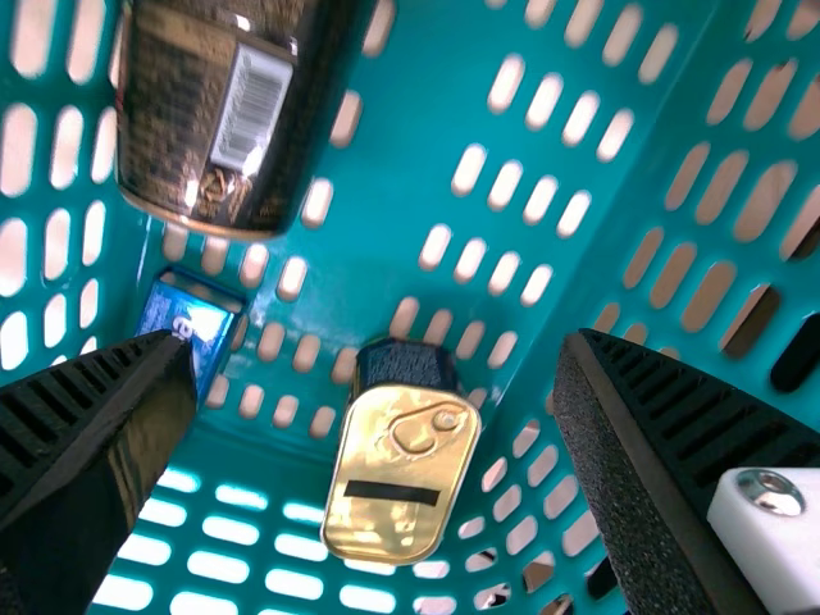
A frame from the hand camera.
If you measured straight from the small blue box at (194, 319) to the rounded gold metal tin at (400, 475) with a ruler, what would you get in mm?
approximately 112 mm
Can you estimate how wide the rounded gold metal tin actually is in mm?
approximately 56 mm
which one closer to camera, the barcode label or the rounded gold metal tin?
the barcode label
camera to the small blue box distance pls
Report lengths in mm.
approximately 214 mm
